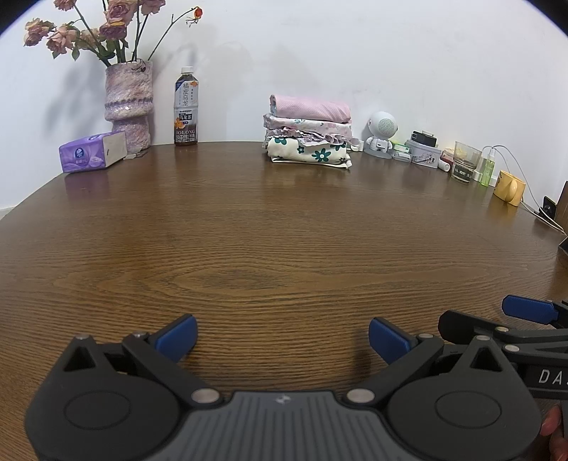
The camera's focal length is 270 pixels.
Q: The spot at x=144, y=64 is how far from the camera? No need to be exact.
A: 0.44 m
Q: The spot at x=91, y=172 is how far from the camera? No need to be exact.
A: 0.43 m
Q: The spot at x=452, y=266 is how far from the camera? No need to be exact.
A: 0.25 m
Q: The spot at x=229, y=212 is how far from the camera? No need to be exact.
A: 0.30 m
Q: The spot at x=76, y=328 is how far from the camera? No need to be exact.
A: 0.14 m
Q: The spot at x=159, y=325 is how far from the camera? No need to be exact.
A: 0.16 m
